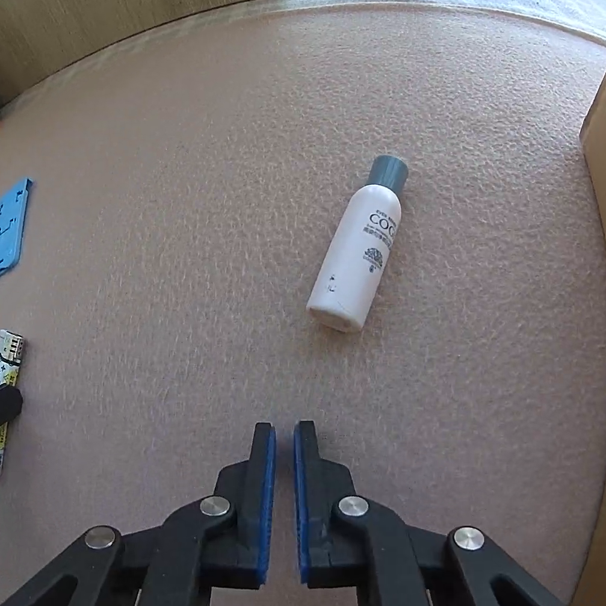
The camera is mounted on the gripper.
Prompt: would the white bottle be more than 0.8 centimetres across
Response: Yes

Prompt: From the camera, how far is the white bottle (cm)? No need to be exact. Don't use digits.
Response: Twelve centimetres

